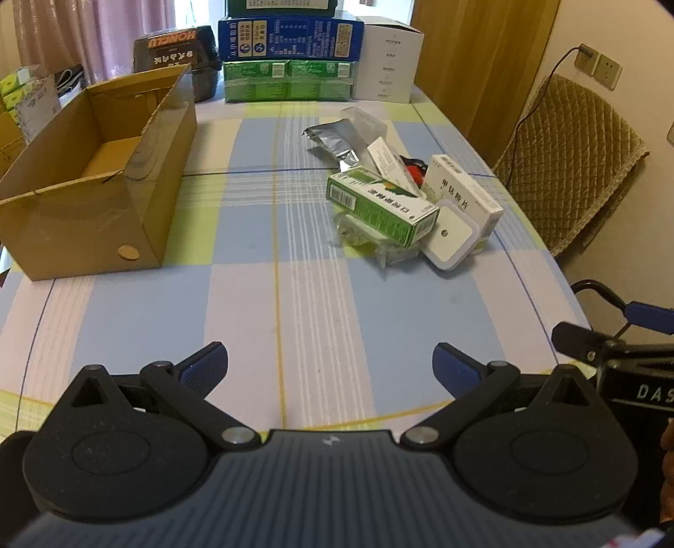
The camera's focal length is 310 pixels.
Need the camera-distance difference: the spot at pixel 102,60 minus the blue carton seen at 291,36. Report lengths in mm.
Answer:
527 mm.
Which is nearest the camera out of the padded chair seen at 573,155 and the tall white box seen at 463,187?
Answer:
The tall white box.
Measure the green medicine box seen at 381,205 to the tall white box seen at 463,187, straight line. Report lengths in mm.
Answer:
101 mm.
Taking the white square case seen at 453,234 as the reference, how far behind it is the spot at pixel 183,92 in depth, in mm?
Answer:
55 mm.
